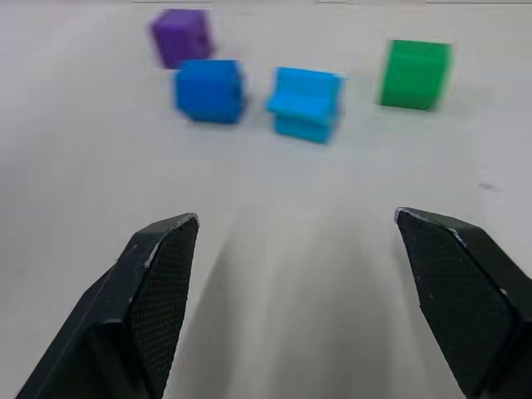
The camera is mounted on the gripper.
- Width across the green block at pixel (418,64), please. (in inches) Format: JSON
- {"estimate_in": 1.1}
